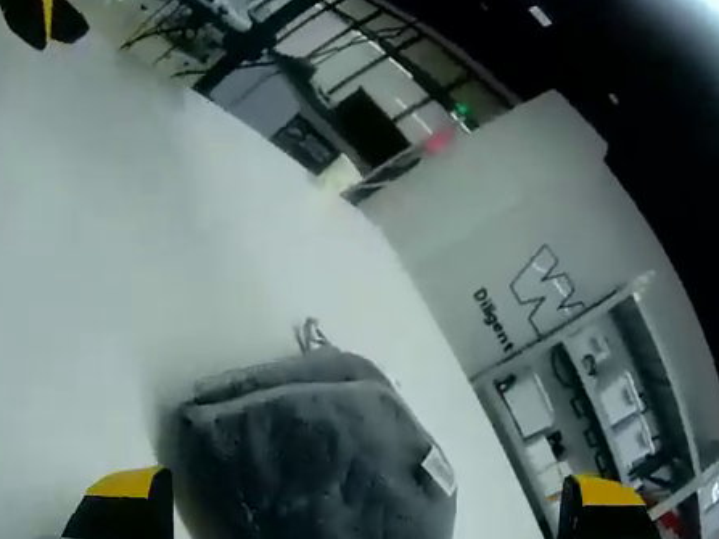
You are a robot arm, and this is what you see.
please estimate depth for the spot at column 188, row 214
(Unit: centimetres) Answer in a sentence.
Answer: The camera is separated from the spot at column 188, row 214 by 25.6 centimetres.
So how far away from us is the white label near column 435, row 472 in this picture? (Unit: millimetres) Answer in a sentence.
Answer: The white label near column 435, row 472 is at a depth of 184 millimetres.
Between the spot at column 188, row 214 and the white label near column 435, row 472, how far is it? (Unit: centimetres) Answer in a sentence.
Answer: Measured point to point, the white label near column 435, row 472 and the spot at column 188, row 214 are 26.8 centimetres apart.
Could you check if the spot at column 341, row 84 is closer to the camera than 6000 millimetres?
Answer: yes
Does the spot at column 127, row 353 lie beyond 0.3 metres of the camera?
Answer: no
